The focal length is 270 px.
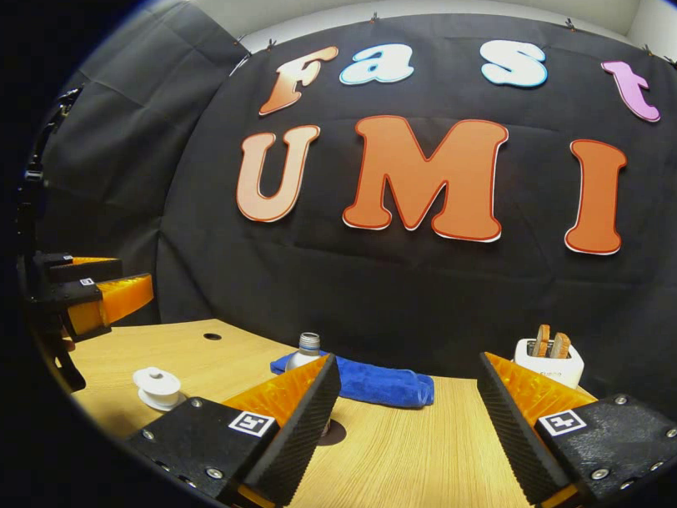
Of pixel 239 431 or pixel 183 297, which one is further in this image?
pixel 183 297

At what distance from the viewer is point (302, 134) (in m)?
0.707

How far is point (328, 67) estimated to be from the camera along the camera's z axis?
2.256 ft

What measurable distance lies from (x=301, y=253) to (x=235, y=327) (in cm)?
38.5

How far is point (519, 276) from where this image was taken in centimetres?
46.8

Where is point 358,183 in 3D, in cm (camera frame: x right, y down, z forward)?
(4.1, -18.8, 62.3)

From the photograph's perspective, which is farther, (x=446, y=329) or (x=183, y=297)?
(x=183, y=297)

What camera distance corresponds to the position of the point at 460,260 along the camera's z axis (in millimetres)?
525

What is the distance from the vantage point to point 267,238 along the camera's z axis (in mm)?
755

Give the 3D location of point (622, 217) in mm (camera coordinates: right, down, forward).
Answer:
(596, -102, 347)

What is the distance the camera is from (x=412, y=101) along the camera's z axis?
56.2 centimetres

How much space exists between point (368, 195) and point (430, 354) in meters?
0.436

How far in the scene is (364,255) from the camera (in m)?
0.623

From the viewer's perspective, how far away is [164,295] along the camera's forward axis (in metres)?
0.800

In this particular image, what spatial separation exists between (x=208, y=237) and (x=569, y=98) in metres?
1.122

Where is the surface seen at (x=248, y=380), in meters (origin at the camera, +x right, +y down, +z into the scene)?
(-0.204, 0.290, 0.495)

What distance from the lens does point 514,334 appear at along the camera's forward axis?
47.4cm

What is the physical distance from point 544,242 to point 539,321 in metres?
0.194

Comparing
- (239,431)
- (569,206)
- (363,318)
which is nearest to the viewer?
(239,431)

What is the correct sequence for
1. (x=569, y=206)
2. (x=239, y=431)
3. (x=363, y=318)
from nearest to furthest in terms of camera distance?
(x=239, y=431) < (x=569, y=206) < (x=363, y=318)

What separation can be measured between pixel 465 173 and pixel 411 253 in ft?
0.749

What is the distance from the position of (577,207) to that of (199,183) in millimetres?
1065
